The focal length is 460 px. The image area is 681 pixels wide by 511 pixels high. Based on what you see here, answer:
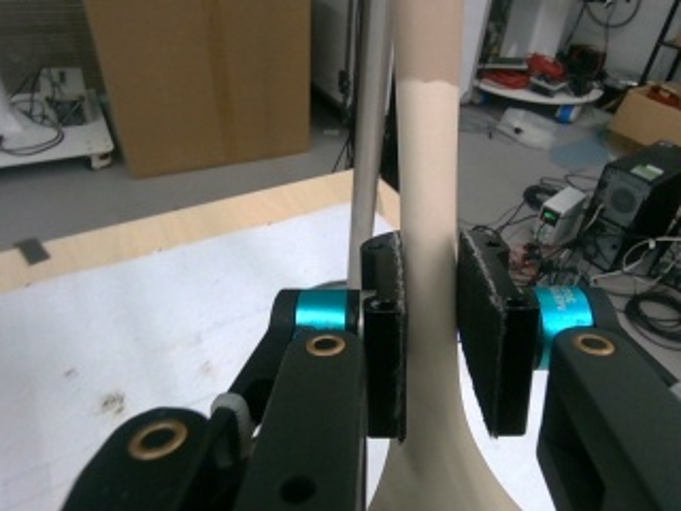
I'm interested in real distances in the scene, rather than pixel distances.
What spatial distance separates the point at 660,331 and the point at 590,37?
2270 millimetres

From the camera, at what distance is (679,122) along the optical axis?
195.7 cm

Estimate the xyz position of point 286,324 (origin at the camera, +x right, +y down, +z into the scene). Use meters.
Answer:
(-0.009, 0.012, 0.084)

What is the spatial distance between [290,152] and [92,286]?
1632 mm

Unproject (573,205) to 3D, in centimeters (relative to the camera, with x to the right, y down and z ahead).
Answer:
(81.2, -17.5, 154.0)

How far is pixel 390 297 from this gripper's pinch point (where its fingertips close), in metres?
0.035

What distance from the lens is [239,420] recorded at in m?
0.066

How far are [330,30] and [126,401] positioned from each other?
81.55 inches

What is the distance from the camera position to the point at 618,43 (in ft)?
8.705

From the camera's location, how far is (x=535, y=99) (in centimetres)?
242.6

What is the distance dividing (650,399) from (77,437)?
400 millimetres

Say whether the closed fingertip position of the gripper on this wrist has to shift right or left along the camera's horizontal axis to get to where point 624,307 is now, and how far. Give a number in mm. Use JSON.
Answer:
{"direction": "right", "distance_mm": 882}

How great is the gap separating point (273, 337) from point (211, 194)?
70.10 inches

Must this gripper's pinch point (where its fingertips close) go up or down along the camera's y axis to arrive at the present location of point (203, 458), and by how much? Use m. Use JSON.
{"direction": "down", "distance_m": 0.017}

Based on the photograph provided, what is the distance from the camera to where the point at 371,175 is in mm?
326

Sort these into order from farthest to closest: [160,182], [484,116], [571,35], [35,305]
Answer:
[571,35], [484,116], [160,182], [35,305]

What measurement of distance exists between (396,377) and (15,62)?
2.507 m

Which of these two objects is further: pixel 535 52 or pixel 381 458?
pixel 535 52

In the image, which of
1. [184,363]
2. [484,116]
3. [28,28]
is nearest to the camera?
[184,363]

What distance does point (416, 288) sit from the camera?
0.098m

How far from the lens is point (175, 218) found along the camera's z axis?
59.9cm

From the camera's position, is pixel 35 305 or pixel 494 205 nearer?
pixel 35 305

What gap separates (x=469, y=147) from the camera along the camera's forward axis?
2.218 m

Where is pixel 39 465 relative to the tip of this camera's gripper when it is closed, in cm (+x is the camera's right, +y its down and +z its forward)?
(-22.9, 14.0, 23.1)

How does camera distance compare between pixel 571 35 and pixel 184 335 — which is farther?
pixel 571 35

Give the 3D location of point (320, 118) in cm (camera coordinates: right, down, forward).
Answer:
(-9.7, -69.5, 235.8)

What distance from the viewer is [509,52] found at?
2.672 m
